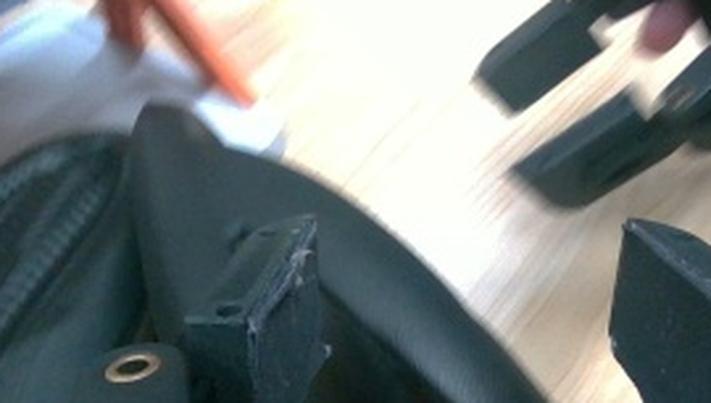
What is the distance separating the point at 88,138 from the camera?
0.858ft

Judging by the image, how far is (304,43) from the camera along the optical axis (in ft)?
1.203

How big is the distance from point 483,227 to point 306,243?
161 millimetres

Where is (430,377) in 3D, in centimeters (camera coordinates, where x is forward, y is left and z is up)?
(13.6, -1.8, -4.3)

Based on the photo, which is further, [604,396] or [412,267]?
[604,396]

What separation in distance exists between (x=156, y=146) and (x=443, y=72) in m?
0.170

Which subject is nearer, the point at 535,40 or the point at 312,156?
the point at 535,40

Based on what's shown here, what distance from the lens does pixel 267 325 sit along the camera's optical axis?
76 millimetres

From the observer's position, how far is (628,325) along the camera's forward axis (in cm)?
9.3

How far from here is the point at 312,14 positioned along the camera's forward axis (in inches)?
15.25

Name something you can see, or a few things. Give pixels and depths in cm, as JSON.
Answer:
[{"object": "side-standing shoe", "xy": [412, 309], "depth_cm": 15.1}]

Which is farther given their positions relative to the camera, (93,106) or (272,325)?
(93,106)

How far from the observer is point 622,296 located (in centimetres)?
9.5

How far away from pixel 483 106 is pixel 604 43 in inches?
4.48

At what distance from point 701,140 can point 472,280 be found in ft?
0.369

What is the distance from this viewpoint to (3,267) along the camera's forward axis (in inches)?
8.73

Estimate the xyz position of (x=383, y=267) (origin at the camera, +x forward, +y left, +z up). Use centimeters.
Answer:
(16.1, -0.8, -1.9)

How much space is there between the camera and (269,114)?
1.018ft
